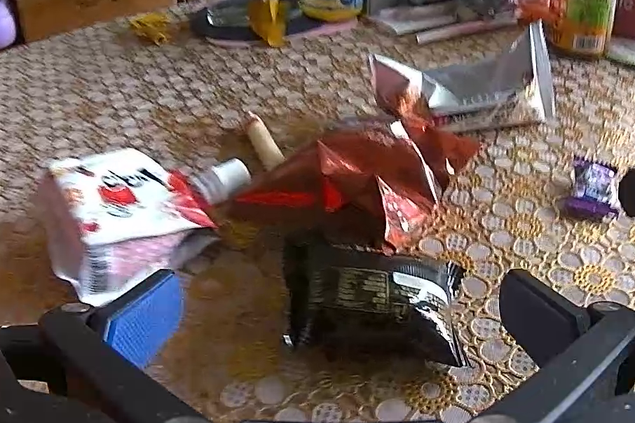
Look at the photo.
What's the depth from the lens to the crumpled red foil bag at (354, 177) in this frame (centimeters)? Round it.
21cm
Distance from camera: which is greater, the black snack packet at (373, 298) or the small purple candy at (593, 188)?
the small purple candy
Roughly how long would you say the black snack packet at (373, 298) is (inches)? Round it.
2in
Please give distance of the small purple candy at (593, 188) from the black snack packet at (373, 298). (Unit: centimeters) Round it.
14cm
